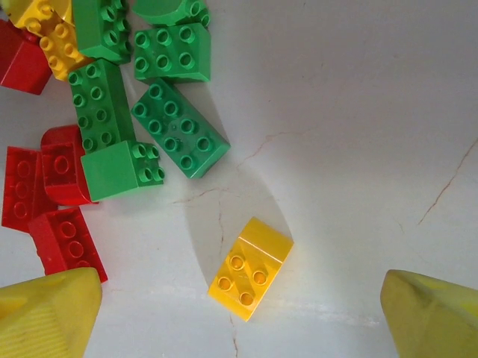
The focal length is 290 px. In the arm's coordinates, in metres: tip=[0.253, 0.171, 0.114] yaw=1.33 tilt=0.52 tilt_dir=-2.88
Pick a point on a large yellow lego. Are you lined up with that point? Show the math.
Large yellow lego: at (258, 253)
Spot straight below the gripper: (281, 227)
Gap right in the image ≈ -0.011 m
Gap up in the image ≈ -0.013 m
Image right, in the arm's axes = (cos(yaw), sin(yaw)) = (cos(1.33), sin(1.33)) = (0.238, 0.971)
Image up, in the arm's axes = (-sin(yaw), cos(yaw)) = (-0.971, 0.238)
Move = gap right × image right + gap up × image up = -0.011 × (0.238, 0.971) + (-0.013) × (-0.971, 0.238) = (0.010, -0.014) m
Target = tip + move = (0.253, 0.171) + (0.010, -0.014) = (0.263, 0.157) m
Distance to move = √(0.010² + (-0.014)²) = 0.017 m
Lined up (within 0.02 m)? 0.017 < 0.02, so yes
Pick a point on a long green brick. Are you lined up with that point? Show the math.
Long green brick: at (100, 102)
Spot straight below the gripper: (281, 227)
Gap right in the image ≈ -0.124 m
Gap up in the image ≈ 0.084 m
Image right, in the arm's axes = (cos(yaw), sin(yaw)) = (cos(1.33), sin(1.33)) = (0.238, 0.971)
Image up, in the arm's axes = (-sin(yaw), cos(yaw)) = (-0.971, 0.238)
Move = gap right × image right + gap up × image up = -0.124 × (0.238, 0.971) + 0.084 × (-0.971, 0.238) = (-0.111, -0.100) m
Target = tip + move = (0.253, 0.171) + (-0.111, -0.100) = (0.142, 0.071) m
Distance to move = √((-0.111)² + (-0.100)²) = 0.149 m
Lined up (within 0.02 m)? 0.149 ≥ 0.02, so no
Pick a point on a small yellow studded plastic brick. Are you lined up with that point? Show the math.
Small yellow studded plastic brick: at (58, 45)
Spot straight below the gripper: (281, 227)
Gap right in the image ≈ -0.158 m
Gap up in the image ≈ 0.127 m
Image right, in the arm's axes = (cos(yaw), sin(yaw)) = (cos(1.33), sin(1.33)) = (0.238, 0.971)
Image up, in the arm's axes = (-sin(yaw), cos(yaw)) = (-0.971, 0.238)
Move = gap right × image right + gap up × image up = -0.158 × (0.238, 0.971) + 0.127 × (-0.971, 0.238) = (-0.161, -0.123) m
Target = tip + move = (0.253, 0.171) + (-0.161, -0.123) = (0.092, 0.048) m
Distance to move = √((-0.161)² + (-0.123)²) = 0.203 m
Lined up (within 0.02 m)? 0.203 ≥ 0.02, so no
